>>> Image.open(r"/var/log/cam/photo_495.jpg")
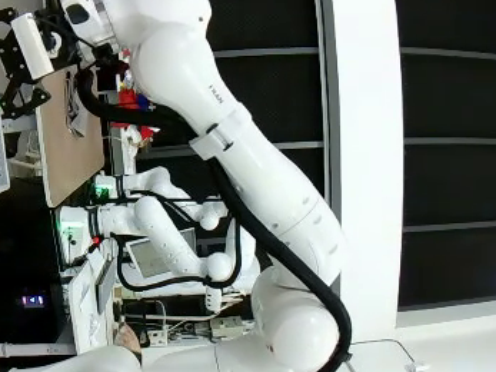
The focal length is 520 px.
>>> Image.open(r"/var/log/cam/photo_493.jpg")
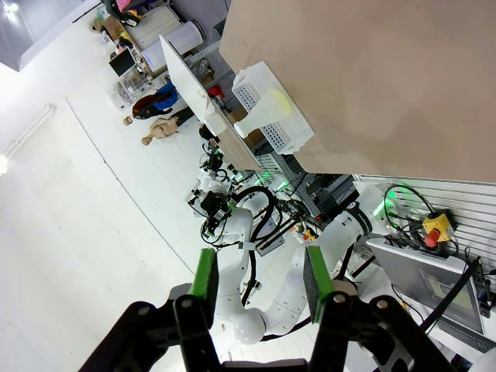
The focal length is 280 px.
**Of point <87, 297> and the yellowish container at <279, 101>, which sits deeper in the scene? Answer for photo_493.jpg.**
point <87, 297>

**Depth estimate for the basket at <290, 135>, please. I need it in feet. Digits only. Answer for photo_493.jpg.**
2.6

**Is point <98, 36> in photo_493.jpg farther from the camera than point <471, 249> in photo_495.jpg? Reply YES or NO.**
NO

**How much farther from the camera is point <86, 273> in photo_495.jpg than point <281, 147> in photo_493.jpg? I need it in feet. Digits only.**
3.2

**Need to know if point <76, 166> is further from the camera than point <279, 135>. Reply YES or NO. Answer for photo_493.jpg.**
YES

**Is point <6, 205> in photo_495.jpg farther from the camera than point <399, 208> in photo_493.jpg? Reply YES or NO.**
YES

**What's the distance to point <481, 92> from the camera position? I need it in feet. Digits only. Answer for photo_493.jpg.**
0.9

